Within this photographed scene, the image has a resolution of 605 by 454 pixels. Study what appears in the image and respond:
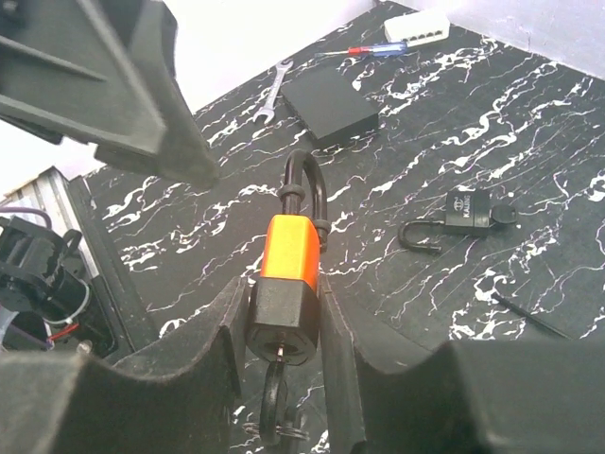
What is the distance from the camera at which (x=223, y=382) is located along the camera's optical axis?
7.7 centimetres

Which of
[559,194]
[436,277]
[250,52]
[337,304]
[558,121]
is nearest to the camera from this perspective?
[337,304]

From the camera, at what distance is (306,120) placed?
2.085 feet

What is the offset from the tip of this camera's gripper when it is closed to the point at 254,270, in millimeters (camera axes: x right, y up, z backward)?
(-49, -35, -368)

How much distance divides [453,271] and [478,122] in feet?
0.836

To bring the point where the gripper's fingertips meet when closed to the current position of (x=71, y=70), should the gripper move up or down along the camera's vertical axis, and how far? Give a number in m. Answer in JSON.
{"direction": "up", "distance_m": 0.079}

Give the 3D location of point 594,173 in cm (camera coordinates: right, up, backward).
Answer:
(35.5, 6.5, -50.6)

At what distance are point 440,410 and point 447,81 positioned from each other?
70.8 centimetres

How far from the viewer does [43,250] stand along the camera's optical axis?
1.459 ft

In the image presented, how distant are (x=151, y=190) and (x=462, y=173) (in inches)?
18.23

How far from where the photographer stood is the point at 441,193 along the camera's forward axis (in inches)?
20.96

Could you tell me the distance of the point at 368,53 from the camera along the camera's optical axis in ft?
2.442

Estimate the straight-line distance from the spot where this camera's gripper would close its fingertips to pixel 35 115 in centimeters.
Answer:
10.7

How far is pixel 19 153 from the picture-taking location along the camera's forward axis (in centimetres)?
68.3

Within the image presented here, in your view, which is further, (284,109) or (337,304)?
(284,109)

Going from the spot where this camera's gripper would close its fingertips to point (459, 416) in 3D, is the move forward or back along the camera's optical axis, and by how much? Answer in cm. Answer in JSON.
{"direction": "back", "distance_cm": 11.5}

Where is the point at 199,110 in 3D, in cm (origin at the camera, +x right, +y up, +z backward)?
(-19.0, 21.6, -75.2)

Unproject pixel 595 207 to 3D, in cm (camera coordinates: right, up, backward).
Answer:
(33.7, 2.2, -47.7)

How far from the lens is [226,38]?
76.7 centimetres

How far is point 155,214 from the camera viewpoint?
612mm

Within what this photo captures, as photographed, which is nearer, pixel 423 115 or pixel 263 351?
pixel 263 351

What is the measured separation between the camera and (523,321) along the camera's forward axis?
1.364 ft

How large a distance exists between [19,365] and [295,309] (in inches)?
3.65

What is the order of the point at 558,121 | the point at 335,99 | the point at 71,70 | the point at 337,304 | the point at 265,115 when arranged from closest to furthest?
the point at 337,304 → the point at 71,70 → the point at 558,121 → the point at 335,99 → the point at 265,115

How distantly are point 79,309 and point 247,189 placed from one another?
27.4 cm

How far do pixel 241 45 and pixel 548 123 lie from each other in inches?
21.61

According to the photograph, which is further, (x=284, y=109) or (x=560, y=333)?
(x=284, y=109)
